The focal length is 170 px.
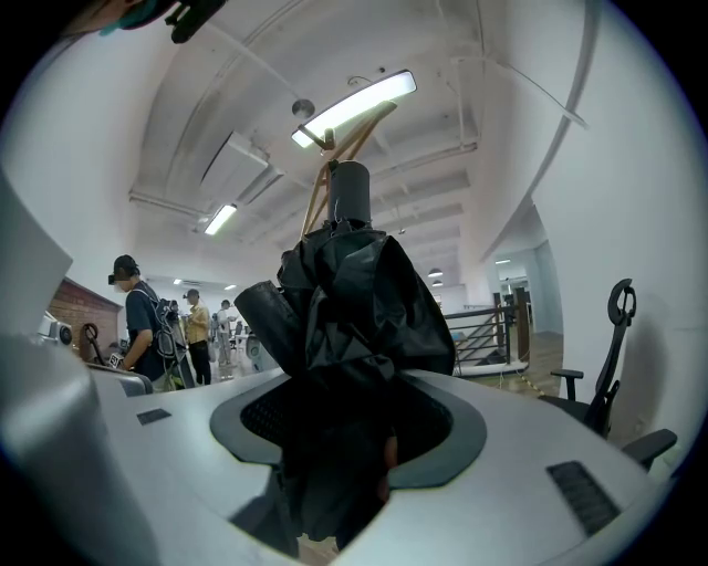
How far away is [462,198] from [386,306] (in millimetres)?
4351

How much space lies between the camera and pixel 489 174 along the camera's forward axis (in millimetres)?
1775

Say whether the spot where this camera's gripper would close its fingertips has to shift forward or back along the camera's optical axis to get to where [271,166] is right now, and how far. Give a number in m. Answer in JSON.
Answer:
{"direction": "forward", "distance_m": 1.399}

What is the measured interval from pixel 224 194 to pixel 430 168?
330.2 centimetres

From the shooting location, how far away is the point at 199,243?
307.4 cm

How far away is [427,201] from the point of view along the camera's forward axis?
10.931ft

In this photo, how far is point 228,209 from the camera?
2019 mm

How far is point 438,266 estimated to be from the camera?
480.2cm

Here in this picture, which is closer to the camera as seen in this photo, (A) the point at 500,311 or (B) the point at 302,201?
(A) the point at 500,311

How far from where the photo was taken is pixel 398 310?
0.308ft

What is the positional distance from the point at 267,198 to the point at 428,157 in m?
2.842

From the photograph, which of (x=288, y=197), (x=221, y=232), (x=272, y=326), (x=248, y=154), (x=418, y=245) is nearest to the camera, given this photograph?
(x=272, y=326)

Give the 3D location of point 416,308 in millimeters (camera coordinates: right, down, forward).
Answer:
(38, 15, 95)

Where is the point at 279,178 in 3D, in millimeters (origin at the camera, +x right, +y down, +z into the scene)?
(-854, -1231, 1691)

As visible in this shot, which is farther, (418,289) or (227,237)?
(227,237)

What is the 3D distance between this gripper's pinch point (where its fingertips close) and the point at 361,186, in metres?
0.121

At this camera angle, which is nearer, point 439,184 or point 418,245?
point 439,184

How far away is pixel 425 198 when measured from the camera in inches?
125.68

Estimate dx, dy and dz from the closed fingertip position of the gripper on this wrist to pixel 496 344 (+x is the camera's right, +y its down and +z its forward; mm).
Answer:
(2660, 1079, 2308)

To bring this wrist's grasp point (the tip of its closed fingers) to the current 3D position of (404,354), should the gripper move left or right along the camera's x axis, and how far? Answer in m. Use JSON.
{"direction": "right", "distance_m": 0.036}

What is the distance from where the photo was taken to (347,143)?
22.3cm

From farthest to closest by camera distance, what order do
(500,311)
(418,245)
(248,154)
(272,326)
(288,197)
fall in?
(418,245) → (288,197) → (500,311) → (248,154) → (272,326)

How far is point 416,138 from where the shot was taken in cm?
181.8

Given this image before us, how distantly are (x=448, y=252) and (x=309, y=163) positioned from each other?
14.542 ft

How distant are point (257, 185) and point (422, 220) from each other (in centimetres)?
356.5

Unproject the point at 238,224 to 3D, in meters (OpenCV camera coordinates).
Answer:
(-2.568, -1.315, 3.252)

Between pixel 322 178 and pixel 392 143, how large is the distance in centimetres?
242.2
